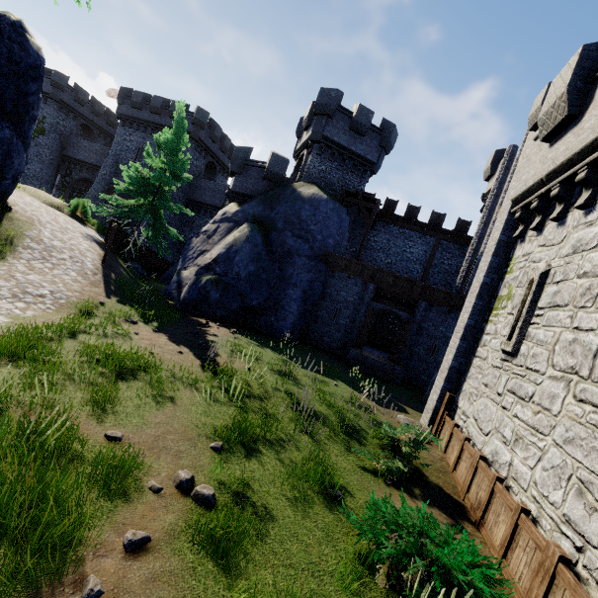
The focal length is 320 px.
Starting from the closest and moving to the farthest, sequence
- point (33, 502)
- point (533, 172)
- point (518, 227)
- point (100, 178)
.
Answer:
1. point (33, 502)
2. point (533, 172)
3. point (518, 227)
4. point (100, 178)

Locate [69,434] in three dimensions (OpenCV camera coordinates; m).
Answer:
(-3.38, 1.99, 4.68)

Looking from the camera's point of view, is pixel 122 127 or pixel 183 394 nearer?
pixel 183 394

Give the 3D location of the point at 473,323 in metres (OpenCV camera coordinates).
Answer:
(5.86, 0.82, 10.62)

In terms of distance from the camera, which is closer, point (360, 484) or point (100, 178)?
point (360, 484)

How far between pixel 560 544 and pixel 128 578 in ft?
19.0

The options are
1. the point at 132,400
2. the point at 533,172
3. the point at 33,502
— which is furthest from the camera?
the point at 533,172

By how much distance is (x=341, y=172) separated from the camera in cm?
2433

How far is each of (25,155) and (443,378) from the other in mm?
19573

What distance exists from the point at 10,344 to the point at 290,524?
6.39 meters

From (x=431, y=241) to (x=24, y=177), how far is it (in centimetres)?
4660

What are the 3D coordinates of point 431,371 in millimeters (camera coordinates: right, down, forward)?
(7643, 4141, 18313)

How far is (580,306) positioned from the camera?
6.09 m

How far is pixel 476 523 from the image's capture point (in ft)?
21.2

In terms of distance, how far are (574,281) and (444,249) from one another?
1958 centimetres

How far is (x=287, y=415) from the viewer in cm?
841

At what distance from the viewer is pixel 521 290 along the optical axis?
28.7ft

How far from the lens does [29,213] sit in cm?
1542

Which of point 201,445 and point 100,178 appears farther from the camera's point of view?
point 100,178

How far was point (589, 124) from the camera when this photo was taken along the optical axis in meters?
7.21

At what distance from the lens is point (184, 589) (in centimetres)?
332

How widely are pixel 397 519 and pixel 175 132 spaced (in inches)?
899

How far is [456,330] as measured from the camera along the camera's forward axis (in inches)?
449
